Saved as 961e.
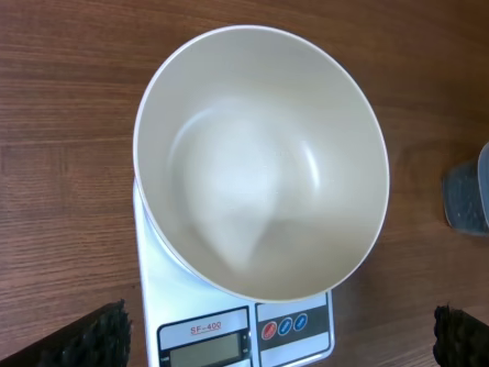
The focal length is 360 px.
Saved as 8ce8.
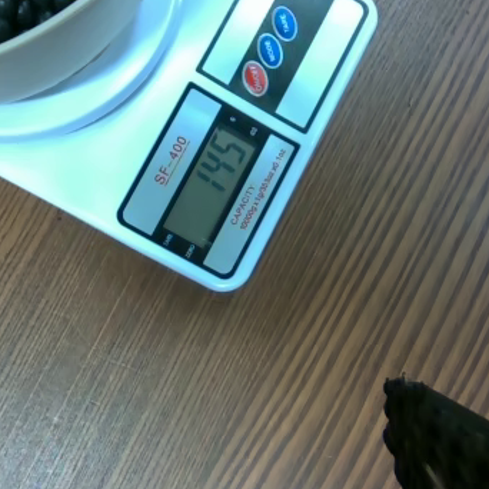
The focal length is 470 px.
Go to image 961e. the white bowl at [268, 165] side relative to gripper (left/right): left
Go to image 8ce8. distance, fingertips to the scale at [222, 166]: 125 millimetres
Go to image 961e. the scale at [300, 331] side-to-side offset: 10 millimetres to the right
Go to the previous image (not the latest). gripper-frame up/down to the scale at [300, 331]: 157 millimetres down
